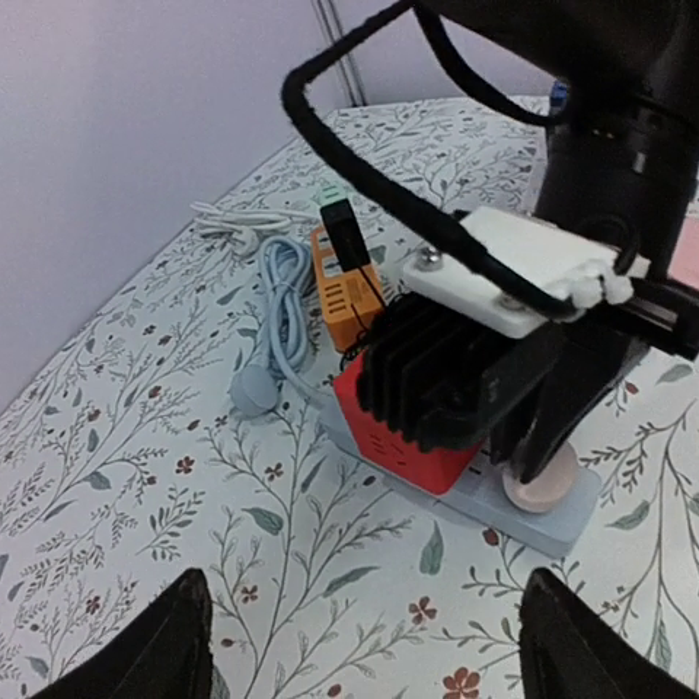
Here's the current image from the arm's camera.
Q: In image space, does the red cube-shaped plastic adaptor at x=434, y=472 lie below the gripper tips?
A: No
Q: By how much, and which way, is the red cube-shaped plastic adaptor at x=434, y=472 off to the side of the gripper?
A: Right: 3.4 centimetres
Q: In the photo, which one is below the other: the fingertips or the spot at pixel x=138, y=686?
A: The spot at pixel x=138, y=686
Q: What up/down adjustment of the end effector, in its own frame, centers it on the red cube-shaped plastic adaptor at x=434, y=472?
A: Down: 7.1 centimetres
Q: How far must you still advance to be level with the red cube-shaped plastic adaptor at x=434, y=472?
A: 12.7 centimetres
